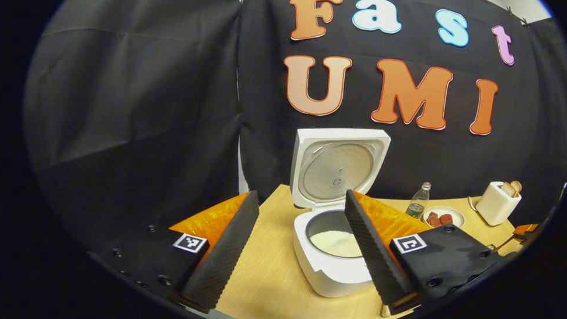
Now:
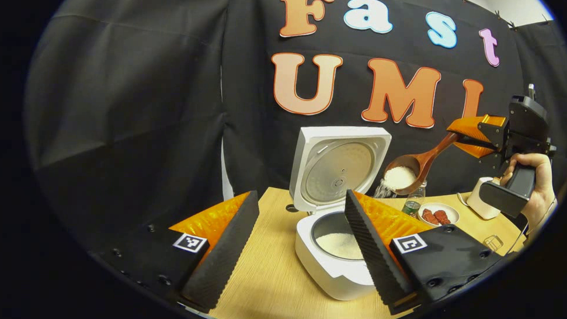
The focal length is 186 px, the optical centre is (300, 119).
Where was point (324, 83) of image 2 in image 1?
[335, 84]
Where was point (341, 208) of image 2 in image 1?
[340, 207]
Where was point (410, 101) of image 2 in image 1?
[420, 102]
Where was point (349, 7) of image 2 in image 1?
[357, 8]
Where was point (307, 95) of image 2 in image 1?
[318, 96]
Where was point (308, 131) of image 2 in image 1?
[303, 132]
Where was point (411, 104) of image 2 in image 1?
[421, 105]
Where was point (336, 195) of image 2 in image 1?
[336, 194]
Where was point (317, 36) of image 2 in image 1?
[327, 38]
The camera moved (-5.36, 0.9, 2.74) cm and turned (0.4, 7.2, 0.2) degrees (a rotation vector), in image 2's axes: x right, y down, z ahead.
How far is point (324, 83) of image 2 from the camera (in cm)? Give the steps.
Same point in image 1: (335, 84)
Lens distortion: small
With the camera's turn undone = (335, 84) rotated by (-0.4, -7.2, -0.2) degrees = (311, 86)
Shift in x = 311 - 324 = -13 px
Pixels from centre = 311 - 300 = 11 px
Depth = (focal length × move right - pixels from centre × move ahead) / shift = (186 × (-5.36) - 11 × 2.74) / (-13) = (-996.96 - 30.14) / (-13) = -1027.1 / (-13) = 79.0 cm
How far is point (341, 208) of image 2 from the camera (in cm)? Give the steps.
Same point in image 1: (340, 207)
Lens distortion: too large to triangulate
Depth by eye ≈ 42.1 cm
